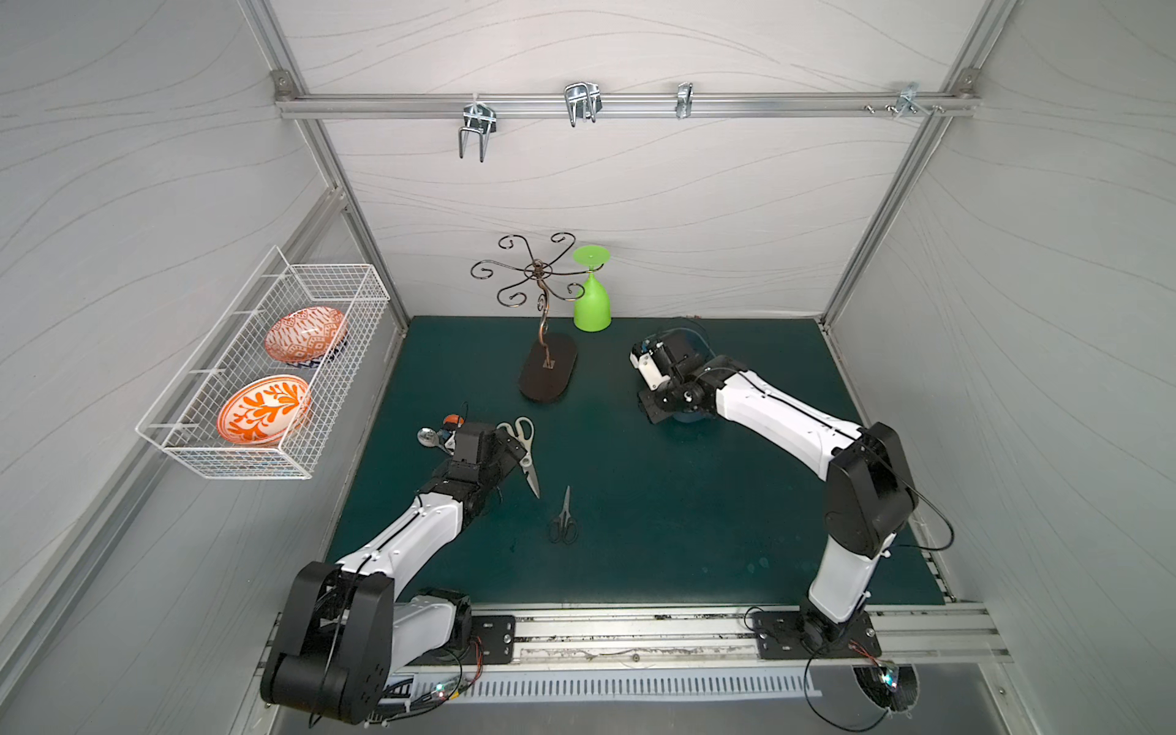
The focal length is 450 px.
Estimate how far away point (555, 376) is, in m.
1.098
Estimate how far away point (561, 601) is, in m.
0.802
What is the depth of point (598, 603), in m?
0.801
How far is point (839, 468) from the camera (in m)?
0.475
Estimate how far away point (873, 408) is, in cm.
109.4
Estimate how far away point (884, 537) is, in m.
0.496
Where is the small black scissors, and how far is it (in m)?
(562, 527), 0.872 m
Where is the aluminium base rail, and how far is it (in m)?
(548, 638), 0.764 m
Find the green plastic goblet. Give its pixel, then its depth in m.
(591, 303), 0.945 m
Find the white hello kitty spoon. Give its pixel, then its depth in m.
(429, 438), 0.982 m
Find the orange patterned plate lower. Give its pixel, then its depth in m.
(278, 405), 0.653 m
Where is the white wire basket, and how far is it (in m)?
(276, 369), 0.719 m
